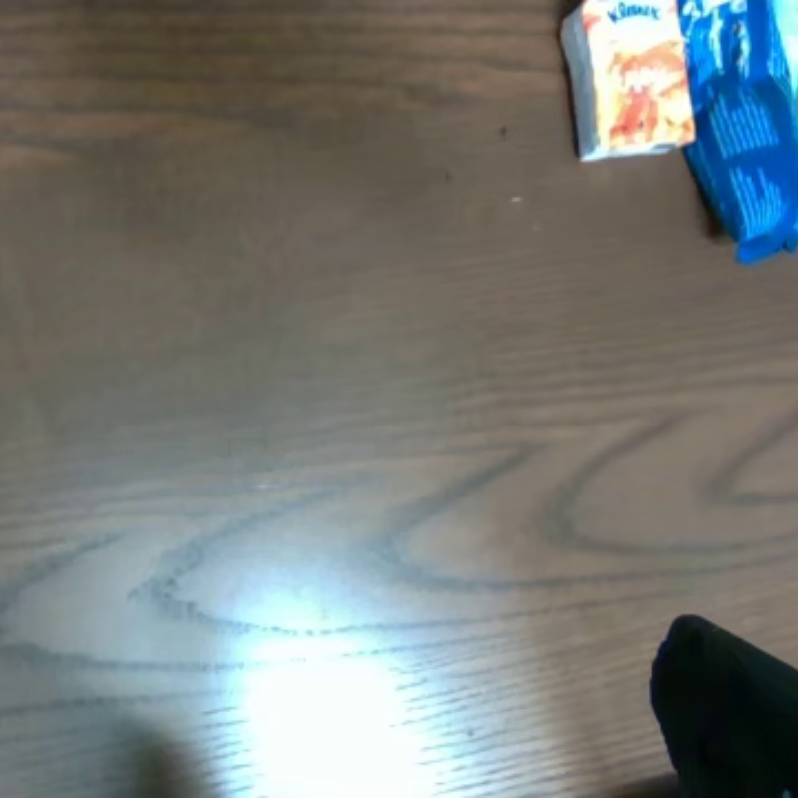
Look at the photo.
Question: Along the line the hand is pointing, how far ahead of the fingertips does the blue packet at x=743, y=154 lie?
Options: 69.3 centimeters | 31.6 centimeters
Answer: 31.6 centimeters

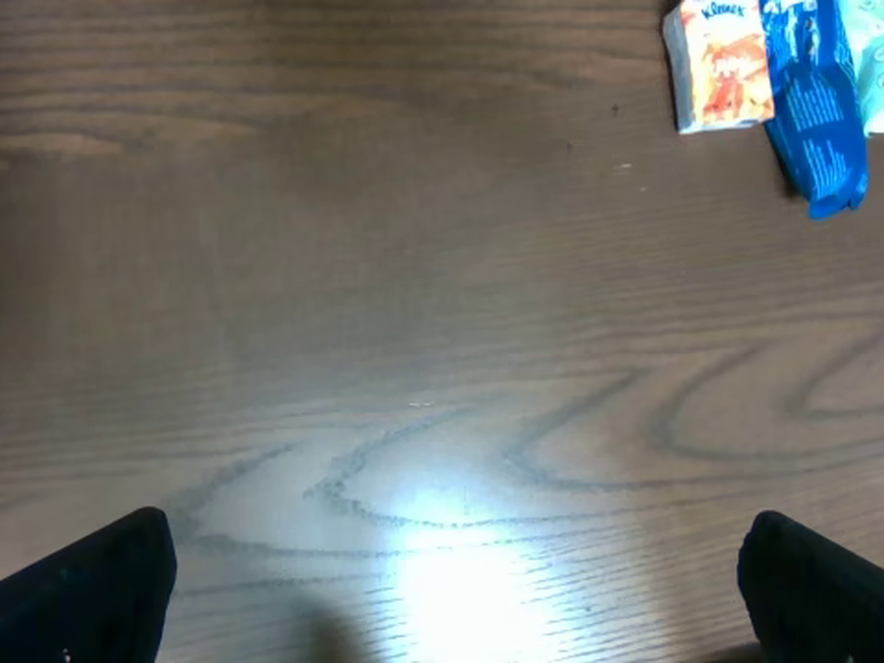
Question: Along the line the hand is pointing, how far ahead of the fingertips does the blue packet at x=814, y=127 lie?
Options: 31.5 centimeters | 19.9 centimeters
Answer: 31.5 centimeters

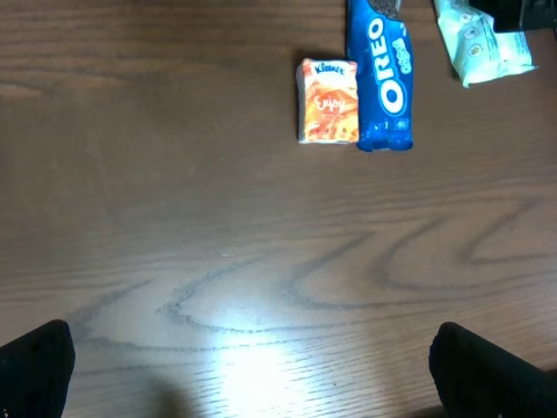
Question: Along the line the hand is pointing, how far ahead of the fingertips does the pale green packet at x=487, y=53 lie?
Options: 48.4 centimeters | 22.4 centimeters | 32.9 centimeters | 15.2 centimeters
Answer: 32.9 centimeters

